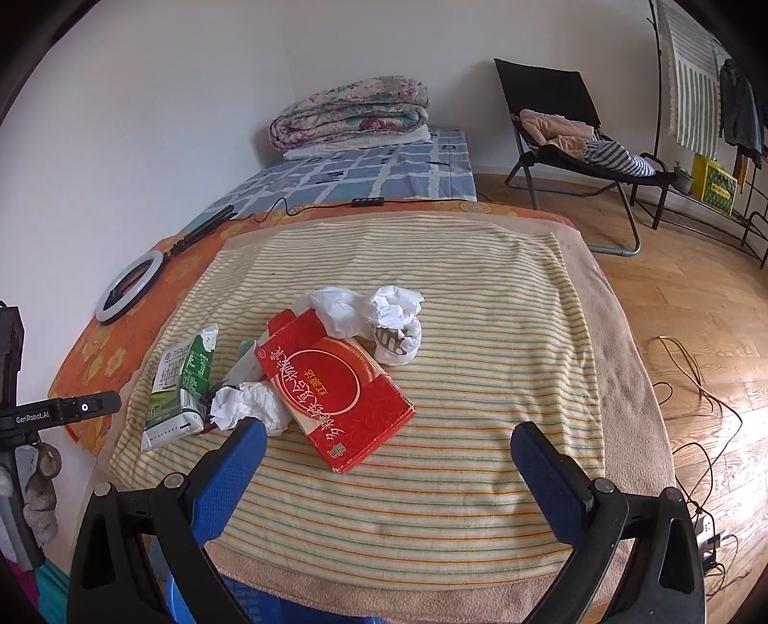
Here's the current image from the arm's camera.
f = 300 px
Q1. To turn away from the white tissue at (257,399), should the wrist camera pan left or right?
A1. right

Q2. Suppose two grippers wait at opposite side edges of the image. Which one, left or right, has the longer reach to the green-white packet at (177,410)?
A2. right

